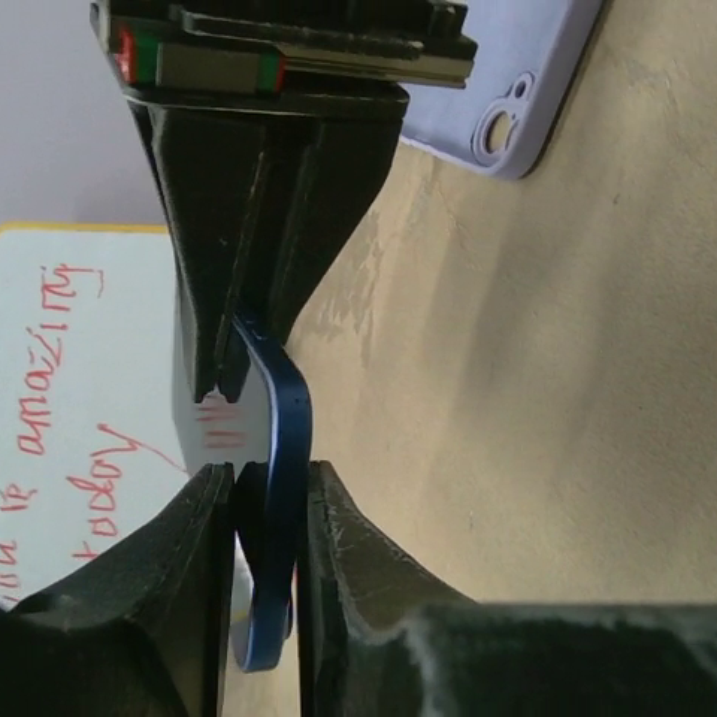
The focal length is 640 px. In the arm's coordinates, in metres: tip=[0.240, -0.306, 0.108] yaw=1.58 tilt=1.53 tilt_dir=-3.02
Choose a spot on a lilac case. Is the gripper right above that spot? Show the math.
Lilac case: at (481, 126)
Where the gripper would land: (600, 522)
Gap right in the picture ≈ 0.010 m (measured parallel to the ground, though from here the point appears left of the landing spot)
Gap up in the picture ≈ 0.160 m
Picture right, in the arm's axes = (cos(yaw), sin(yaw)) = (cos(1.58), sin(1.58)) = (-0.009, 1.000)
Picture up, in the arm's axes = (-sin(yaw), cos(yaw)) = (-1.000, -0.009)
Move = gap right × picture right + gap up × picture up = 0.010 × (-0.009, 1.000) + 0.160 × (-1.000, -0.009) = (-0.160, 0.009) m
Target = tip + move = (0.240, -0.306) + (-0.160, 0.009) = (0.080, -0.297) m
Distance to move = √((-0.160)² + 0.009²) = 0.160 m
Lined up (within 0.02 m)? 0.160 ≥ 0.02, so no
